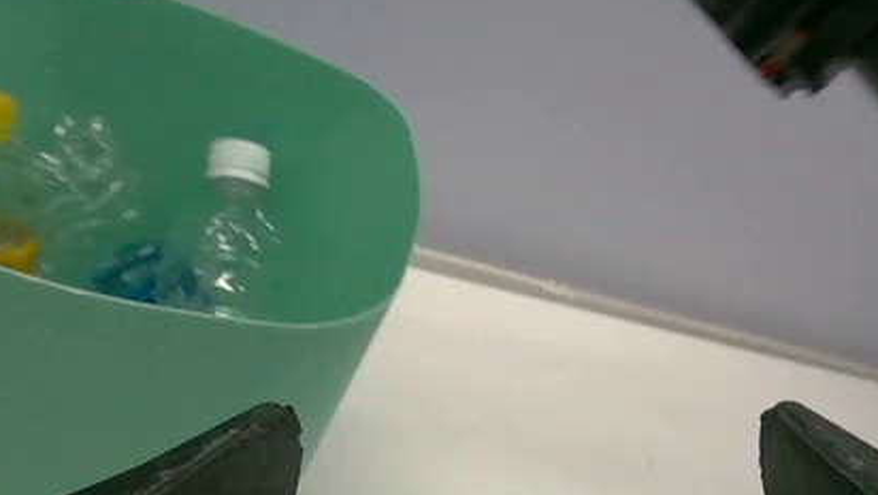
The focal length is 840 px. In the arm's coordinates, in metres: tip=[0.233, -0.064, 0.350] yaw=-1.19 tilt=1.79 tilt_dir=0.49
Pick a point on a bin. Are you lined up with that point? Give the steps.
Bin: at (24, 391)
Going straight down, the gripper lands: below the picture
Gap right in the picture: about -0.121 m
Gap up in the picture: about 0.090 m
Picture right, in the arm's axes = (cos(yaw), sin(yaw)) = (cos(-1.19), sin(-1.19)) = (0.372, -0.928)
Picture up, in the arm's axes = (-sin(yaw), cos(yaw)) = (0.928, 0.372)
Move = gap right * picture right + gap up * picture up = -0.121 * (0.372, -0.928) + 0.090 * (0.928, 0.372) = (0.039, 0.146) m
New position = tip + move = (0.233, -0.064) + (0.039, 0.146) = (0.272, 0.082) m
Distance to move = sqrt(0.039^2 + 0.146^2) = 0.151 m
Lined up (within 0.02 m)? 0.151 >= 0.02, so no
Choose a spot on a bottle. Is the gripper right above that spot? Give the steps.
Bottle: at (222, 246)
Going straight down, the gripper lands: below the picture
Gap right in the picture: about -0.100 m
Gap up in the picture: about 0.250 m
Picture right, in the arm's axes = (cos(yaw), sin(yaw)) = (cos(-1.19), sin(-1.19)) = (0.372, -0.928)
Picture up, in the arm's axes = (-sin(yaw), cos(yaw)) = (0.928, 0.372)
Move = gap right * picture right + gap up * picture up = -0.100 * (0.372, -0.928) + 0.250 * (0.928, 0.372) = (0.195, 0.186) m
New position = tip + move = (0.233, -0.064) + (0.195, 0.186) = (0.428, 0.122) m
Distance to move = sqrt(0.195^2 + 0.186^2) = 0.269 m
Lined up (within 0.02 m)? 0.269 >= 0.02, so no
